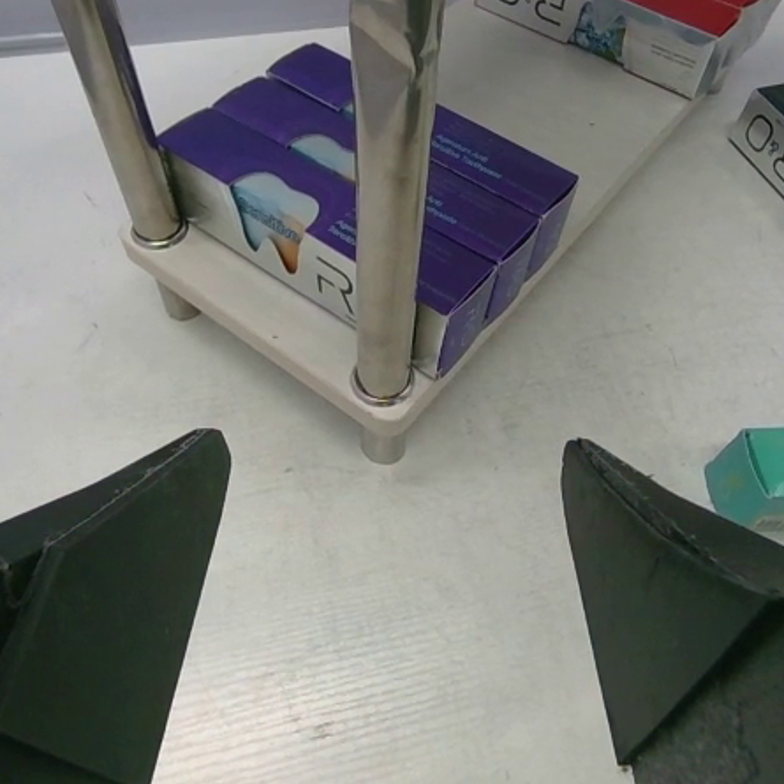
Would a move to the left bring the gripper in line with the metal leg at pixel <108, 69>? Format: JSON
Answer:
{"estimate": true}
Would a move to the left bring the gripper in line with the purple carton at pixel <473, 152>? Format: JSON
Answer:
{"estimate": false}
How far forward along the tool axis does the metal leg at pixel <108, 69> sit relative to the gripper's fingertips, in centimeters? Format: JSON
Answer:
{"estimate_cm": 19.7}
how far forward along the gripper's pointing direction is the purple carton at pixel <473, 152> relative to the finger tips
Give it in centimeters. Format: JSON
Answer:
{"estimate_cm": 23.4}
